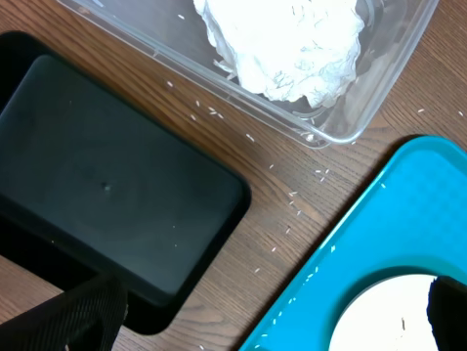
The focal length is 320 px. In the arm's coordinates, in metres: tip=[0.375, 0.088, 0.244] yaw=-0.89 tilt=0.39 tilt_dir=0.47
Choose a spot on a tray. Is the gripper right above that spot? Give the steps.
Tray: pixel (437, 222)
Spot straight below the gripper: (256, 190)
Gap right in the picture ≈ 0.204 m
Gap up in the picture ≈ -0.035 m
Picture right, in the arm's axes = (cos(yaw), sin(yaw)) = (cos(-0.89), sin(-0.89)) = (0.629, -0.777)
Picture up, in the arm's axes = (-sin(yaw), cos(yaw)) = (0.777, 0.629)
Move = gap right * picture right + gap up * picture up = 0.204 * (0.629, -0.777) + (-0.035) * (0.777, 0.629) = (0.101, -0.181) m
New position = tip + move = (0.375, 0.088) + (0.101, -0.181) = (0.476, -0.093) m
Length of the move = sqrt(0.101^2 + (-0.181)^2) = 0.207 m
Lined up (within 0.02 m)? 0.207 >= 0.02, so no
